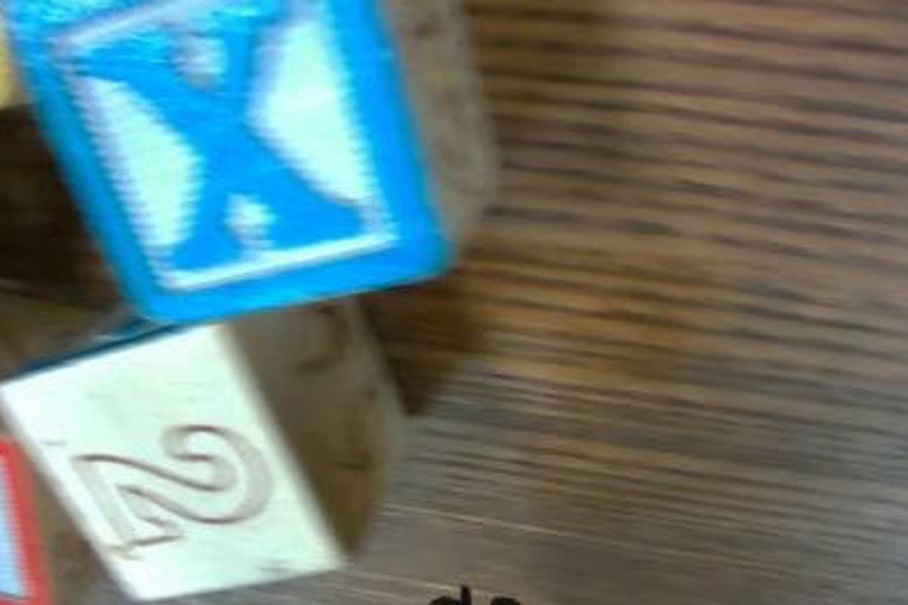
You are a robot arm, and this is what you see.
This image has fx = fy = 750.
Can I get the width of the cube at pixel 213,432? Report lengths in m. 0.042m
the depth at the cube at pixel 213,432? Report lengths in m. 0.074m
